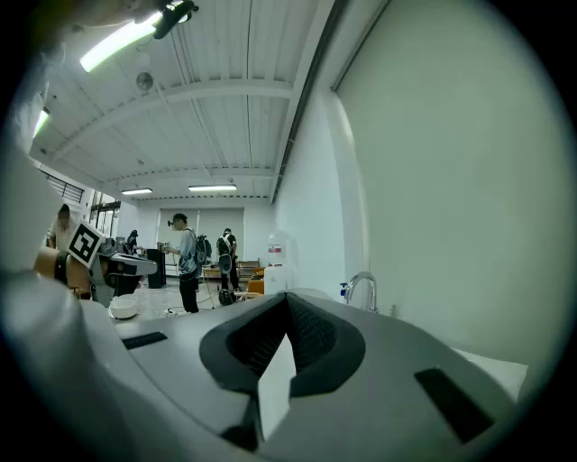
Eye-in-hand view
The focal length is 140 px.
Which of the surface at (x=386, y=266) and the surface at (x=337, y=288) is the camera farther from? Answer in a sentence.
The surface at (x=337, y=288) is the farther one.

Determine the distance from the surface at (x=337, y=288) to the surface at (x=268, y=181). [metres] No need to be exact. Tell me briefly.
Just about 3.2 metres.

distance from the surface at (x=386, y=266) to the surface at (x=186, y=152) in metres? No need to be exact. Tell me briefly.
Just about 3.2 metres.

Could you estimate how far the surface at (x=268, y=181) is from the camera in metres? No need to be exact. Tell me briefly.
3.4 metres or so.

